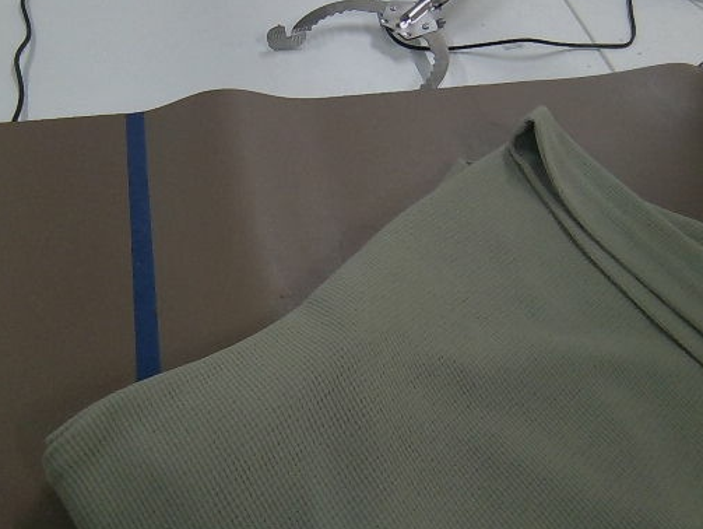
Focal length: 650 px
### Hey, which is nearer the camera, the spot at pixel (460,109) or the spot at pixel (358,476)? Answer in JSON.
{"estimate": "spot at pixel (358,476)"}

### Hey, which is nearer the camera, the spot at pixel (207,263) or the spot at pixel (6,454)? Answer in JSON.
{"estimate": "spot at pixel (6,454)"}

### Hey, which is nearer the camera, the spot at pixel (505,79) or the spot at pixel (245,177)? Answer in JSON.
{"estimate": "spot at pixel (245,177)"}

### Can you tell how far the spot at pixel (167,216) is from the camera? Answer in cm. Answer in JSON.
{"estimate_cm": 32.0}

